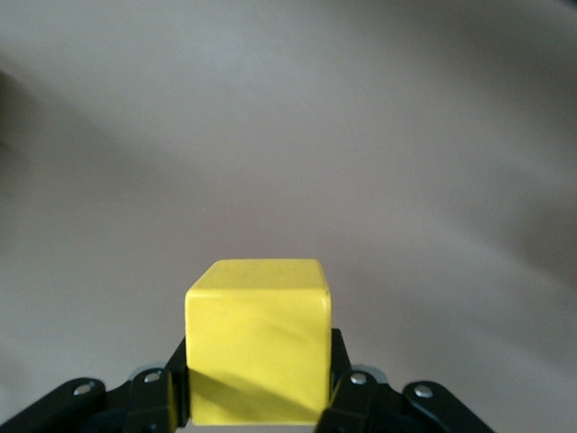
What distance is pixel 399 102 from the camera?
42.5cm

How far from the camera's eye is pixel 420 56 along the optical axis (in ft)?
1.355

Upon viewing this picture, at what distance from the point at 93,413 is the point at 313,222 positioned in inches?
14.79

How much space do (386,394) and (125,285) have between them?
1.642ft

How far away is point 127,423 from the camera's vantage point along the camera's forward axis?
0.296 ft

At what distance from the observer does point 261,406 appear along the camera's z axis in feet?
0.422

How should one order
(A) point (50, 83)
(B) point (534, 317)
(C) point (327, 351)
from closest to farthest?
(C) point (327, 351)
(B) point (534, 317)
(A) point (50, 83)

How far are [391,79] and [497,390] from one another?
428 mm

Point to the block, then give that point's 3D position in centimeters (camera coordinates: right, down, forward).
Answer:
(256, 337), at (-1.1, 4.3, 12.7)

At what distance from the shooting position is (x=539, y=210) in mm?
421

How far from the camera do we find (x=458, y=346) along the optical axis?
46.5 cm

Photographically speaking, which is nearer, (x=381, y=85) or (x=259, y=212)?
(x=381, y=85)

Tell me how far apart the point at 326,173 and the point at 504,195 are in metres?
0.217

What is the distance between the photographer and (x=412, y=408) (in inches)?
4.13

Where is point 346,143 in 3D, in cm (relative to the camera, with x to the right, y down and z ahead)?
(7.3, -9.0, 44.3)

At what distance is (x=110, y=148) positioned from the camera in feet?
1.615

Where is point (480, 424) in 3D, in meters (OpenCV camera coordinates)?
(0.051, 0.055, 0.093)

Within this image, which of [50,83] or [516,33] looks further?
[50,83]
